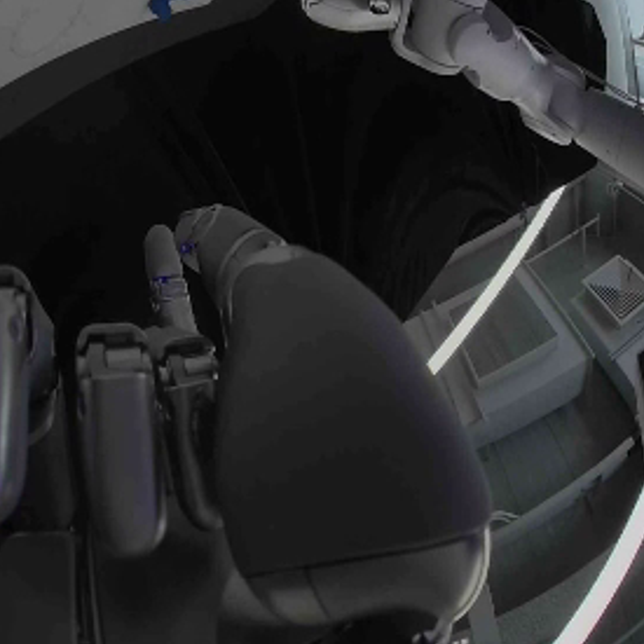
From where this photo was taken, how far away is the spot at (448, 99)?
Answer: 3.5 ft
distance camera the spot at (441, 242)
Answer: 4.6 ft
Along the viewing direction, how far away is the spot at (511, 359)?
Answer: 7.1 ft
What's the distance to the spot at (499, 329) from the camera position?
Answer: 7.6 ft
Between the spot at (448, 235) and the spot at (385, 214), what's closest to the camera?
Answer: The spot at (385, 214)
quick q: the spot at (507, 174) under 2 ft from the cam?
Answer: No
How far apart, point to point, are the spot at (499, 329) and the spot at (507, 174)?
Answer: 4.0 ft
